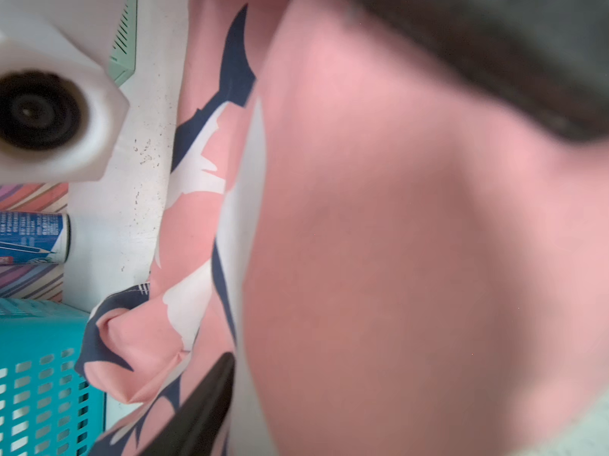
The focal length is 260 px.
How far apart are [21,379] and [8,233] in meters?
0.20

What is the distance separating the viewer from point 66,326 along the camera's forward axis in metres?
0.23

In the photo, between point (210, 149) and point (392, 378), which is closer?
point (392, 378)

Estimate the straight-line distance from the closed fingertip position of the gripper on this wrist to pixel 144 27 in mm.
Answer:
307

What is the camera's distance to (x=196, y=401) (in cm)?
7.1

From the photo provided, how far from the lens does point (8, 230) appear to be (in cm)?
30.4

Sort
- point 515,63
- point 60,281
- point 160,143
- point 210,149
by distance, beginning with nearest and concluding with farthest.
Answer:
point 515,63 < point 210,149 < point 160,143 < point 60,281

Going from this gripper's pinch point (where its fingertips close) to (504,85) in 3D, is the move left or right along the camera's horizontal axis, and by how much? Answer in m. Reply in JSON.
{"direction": "right", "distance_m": 0.043}

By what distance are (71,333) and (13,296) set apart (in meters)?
0.20

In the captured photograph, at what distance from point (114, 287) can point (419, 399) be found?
0.29m

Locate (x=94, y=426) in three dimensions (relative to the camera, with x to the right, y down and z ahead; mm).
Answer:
(-197, 175, 241)

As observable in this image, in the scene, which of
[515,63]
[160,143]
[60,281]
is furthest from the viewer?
[60,281]

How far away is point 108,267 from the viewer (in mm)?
266

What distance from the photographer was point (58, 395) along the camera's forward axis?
219 mm

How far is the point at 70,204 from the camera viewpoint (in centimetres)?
35.6

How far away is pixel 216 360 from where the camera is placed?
3.43 inches

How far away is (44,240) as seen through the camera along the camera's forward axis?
0.33m

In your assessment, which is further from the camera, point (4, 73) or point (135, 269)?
point (135, 269)

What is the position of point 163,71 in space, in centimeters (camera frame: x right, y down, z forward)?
(-11.9, -12.4, 21.3)

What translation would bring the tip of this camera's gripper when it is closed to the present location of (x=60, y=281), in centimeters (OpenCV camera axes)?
(-34.4, 2.1, 26.4)

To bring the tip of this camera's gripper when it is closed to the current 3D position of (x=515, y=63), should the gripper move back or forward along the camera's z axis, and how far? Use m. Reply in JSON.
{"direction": "back", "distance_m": 0.044}

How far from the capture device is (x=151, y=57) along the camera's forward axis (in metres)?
0.23

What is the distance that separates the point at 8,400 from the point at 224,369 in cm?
23.7

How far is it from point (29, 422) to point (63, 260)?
21.0cm

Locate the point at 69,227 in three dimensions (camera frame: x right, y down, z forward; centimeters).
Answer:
(-32.3, 0.0, 34.9)

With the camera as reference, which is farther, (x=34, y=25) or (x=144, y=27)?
(x=144, y=27)
